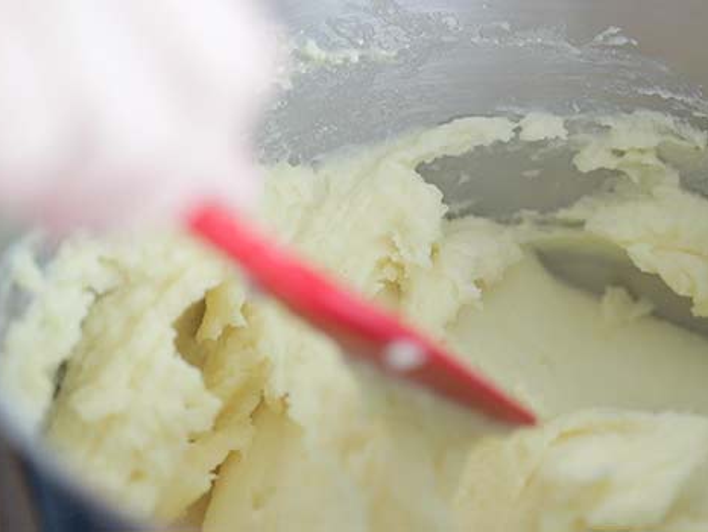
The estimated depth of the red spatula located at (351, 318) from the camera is 0.494 m.
